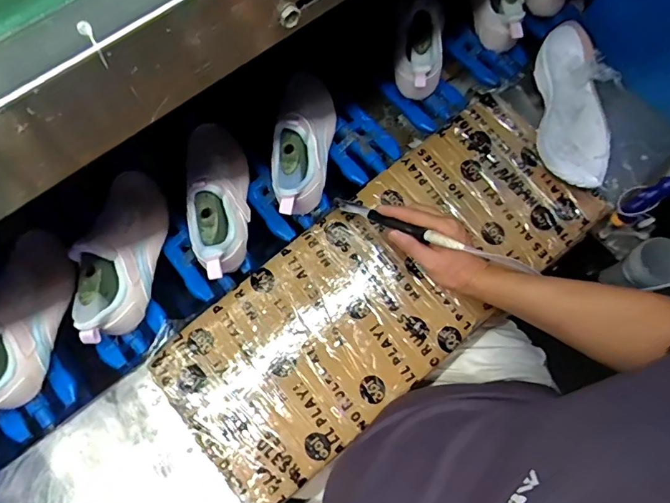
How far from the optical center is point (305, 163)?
0.614 m

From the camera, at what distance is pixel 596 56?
671mm

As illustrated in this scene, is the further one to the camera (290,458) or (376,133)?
(376,133)

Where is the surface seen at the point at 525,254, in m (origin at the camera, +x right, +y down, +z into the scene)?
(0.259, 0.005, 0.622)

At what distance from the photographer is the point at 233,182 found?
0.631 m

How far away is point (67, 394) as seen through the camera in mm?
601

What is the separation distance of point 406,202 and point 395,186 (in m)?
0.026

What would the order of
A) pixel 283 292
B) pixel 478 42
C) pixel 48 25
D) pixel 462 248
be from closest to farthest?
pixel 48 25 < pixel 462 248 < pixel 283 292 < pixel 478 42

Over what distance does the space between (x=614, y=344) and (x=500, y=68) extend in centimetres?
48.9

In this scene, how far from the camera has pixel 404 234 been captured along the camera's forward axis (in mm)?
555

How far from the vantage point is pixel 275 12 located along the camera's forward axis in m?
0.330

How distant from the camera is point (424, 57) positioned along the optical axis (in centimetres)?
65.0

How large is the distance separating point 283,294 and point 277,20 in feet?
1.119

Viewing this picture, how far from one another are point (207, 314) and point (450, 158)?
393mm

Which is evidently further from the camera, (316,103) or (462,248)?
(316,103)

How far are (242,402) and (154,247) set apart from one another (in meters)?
0.240

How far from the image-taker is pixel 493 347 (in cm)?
63.0

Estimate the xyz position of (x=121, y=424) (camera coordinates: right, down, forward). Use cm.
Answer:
(-25.4, 20.5, 55.5)

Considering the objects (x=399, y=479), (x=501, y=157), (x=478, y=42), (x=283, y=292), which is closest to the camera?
(x=399, y=479)

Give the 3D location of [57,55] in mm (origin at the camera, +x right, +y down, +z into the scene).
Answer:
(-154, -108, 260)

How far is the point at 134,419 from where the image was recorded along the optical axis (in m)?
0.555

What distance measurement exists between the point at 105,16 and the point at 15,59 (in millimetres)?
53

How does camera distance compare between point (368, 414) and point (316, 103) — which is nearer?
point (368, 414)
